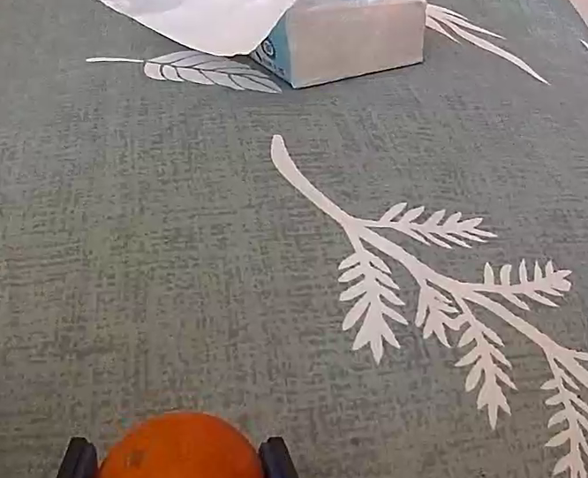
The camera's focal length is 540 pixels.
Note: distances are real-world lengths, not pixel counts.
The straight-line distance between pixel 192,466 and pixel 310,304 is 8.2 centimetres.
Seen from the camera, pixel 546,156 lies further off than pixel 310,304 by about 7.9 centimetres.
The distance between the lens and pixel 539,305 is 17.8 centimetres.
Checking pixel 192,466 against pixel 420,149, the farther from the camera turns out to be pixel 420,149.
